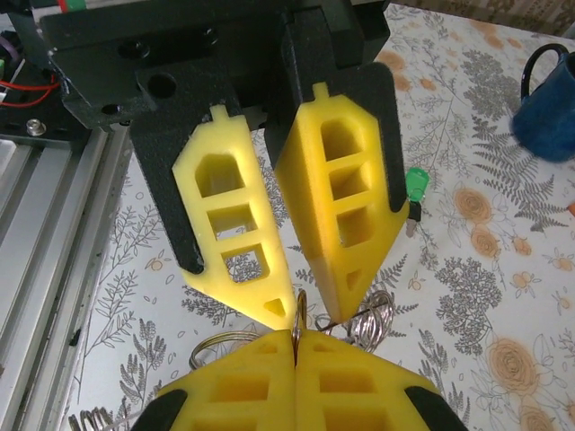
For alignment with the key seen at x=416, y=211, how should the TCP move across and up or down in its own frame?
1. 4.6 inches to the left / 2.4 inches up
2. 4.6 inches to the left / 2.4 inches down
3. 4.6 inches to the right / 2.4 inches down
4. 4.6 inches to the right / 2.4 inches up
3.
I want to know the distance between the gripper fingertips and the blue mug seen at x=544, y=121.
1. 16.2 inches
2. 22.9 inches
1.
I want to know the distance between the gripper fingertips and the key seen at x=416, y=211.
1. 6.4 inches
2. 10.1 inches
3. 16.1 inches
2.
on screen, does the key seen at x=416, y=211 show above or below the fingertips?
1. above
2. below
1.
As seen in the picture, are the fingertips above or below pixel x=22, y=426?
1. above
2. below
1.
